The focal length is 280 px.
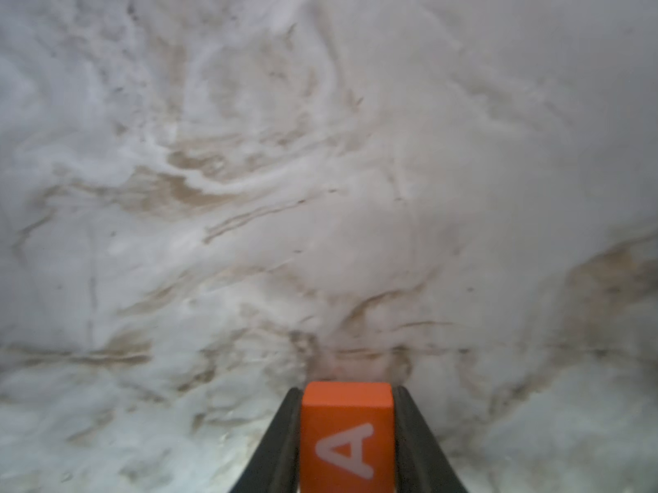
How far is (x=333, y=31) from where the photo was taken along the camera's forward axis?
4.22 inches

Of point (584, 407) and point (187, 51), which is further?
point (187, 51)

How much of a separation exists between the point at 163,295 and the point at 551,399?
14.8 cm

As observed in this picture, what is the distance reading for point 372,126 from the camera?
4.11 inches

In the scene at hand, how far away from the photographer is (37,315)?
120 mm

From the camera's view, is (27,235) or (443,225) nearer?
(443,225)

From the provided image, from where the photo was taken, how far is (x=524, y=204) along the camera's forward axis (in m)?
0.096

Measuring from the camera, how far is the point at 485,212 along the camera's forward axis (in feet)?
0.321

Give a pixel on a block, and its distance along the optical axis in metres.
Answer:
(346, 436), 0.081 metres

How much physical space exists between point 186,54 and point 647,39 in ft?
0.569

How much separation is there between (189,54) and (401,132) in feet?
0.293

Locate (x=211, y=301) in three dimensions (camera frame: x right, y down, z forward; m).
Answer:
(-0.045, 0.020, 0.111)

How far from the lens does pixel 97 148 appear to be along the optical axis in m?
0.119

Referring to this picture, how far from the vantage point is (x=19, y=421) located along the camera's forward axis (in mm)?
119

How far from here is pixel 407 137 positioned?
10.2 cm

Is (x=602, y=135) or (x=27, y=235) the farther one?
(x=27, y=235)

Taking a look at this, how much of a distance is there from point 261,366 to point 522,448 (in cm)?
9.8

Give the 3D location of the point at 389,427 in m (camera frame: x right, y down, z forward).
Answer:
(0.018, 0.049, 0.080)
